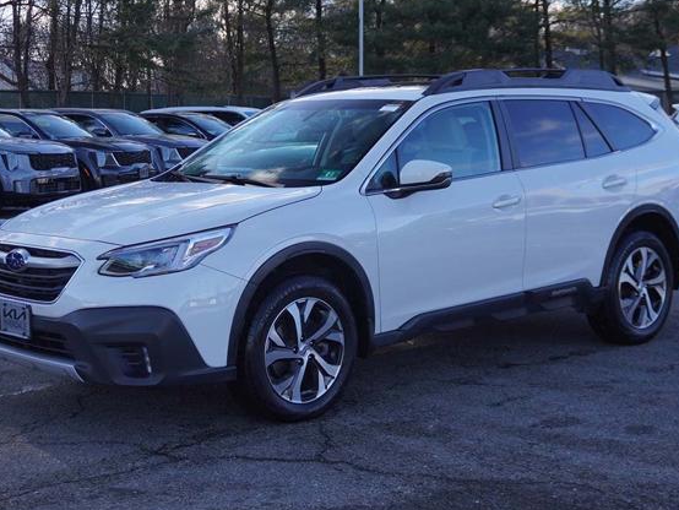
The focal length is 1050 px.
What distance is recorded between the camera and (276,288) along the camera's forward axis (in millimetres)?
5050

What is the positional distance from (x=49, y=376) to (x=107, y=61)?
107ft

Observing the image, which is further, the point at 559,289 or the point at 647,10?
the point at 647,10

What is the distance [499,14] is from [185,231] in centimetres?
3610

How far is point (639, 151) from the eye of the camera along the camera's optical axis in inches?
278

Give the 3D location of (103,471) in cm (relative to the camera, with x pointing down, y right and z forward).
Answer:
(93, -101, 454)

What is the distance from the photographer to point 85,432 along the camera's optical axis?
5.09 metres

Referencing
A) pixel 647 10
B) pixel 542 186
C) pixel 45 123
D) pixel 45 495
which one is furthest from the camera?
pixel 647 10

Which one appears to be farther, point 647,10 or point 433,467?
point 647,10

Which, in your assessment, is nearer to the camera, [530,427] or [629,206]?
[530,427]

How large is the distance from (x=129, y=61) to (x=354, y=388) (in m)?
31.7

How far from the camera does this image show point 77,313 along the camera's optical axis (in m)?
4.73

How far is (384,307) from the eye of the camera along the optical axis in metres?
5.49

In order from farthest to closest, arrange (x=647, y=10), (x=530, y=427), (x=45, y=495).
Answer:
(x=647, y=10) → (x=530, y=427) → (x=45, y=495)

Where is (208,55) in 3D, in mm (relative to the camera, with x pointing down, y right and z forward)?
(-9314, -6104, 49246)

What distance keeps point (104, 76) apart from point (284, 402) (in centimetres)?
3545

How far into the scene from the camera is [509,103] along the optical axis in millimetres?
6360

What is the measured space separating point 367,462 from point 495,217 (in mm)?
1916

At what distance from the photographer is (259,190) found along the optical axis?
5.42 meters

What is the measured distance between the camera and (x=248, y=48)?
46176mm

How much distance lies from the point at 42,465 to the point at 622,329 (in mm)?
3937

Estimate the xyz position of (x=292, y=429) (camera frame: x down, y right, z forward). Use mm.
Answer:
(844, -228, 5101)

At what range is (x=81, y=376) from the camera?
15.7ft
